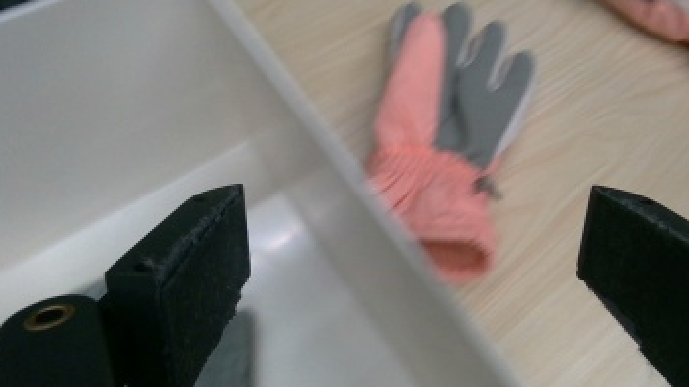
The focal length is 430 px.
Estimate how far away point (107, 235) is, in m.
0.267
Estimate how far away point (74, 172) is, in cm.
24.0
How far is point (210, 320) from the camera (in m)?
0.078
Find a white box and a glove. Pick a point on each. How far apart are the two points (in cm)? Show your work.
White box: at (135, 107), depth ≈ 23.6 cm
Glove: at (457, 91), depth ≈ 29.4 cm
Difference in the image plane ≈ 19.0 cm
Depth difference = 29.4 - 23.6 = 5.8 cm
Straight-line distance = √(difference in the image plane² + depth difference²) = √(19.0² + 5.8²) = 19.9 cm
